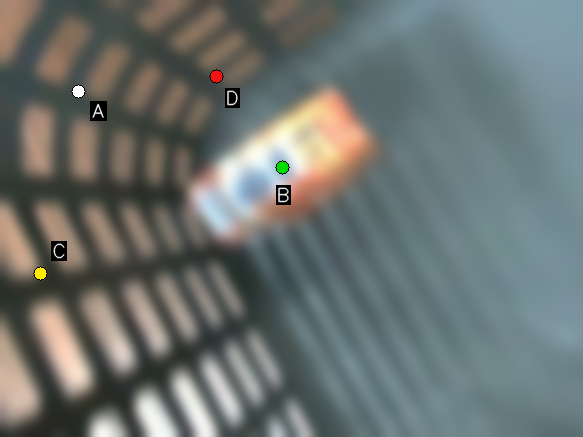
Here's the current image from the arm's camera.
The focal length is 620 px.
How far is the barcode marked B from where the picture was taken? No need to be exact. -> Maybe 0.24 meters.
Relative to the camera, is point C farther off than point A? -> Nope
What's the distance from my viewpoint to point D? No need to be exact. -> 0.27 meters.
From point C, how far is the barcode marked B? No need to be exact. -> Just about 0.10 meters.
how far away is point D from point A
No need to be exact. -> My estimate is 0.07 meters.
